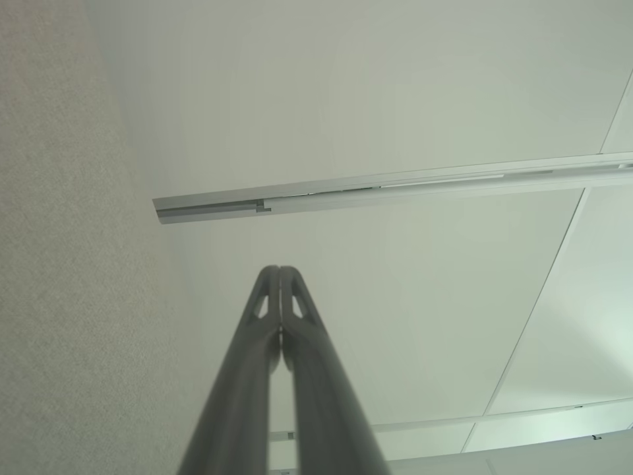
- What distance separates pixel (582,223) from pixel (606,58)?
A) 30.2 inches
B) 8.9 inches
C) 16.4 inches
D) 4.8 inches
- C)
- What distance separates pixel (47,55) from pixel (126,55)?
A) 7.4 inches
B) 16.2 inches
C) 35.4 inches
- B)
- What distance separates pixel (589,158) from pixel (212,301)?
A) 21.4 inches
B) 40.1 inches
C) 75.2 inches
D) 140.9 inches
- B)
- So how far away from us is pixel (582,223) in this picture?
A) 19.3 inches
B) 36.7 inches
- B)
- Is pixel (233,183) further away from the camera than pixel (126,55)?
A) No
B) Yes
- B)
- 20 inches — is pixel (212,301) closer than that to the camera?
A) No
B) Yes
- A)
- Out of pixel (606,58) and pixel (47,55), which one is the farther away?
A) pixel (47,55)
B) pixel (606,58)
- B)
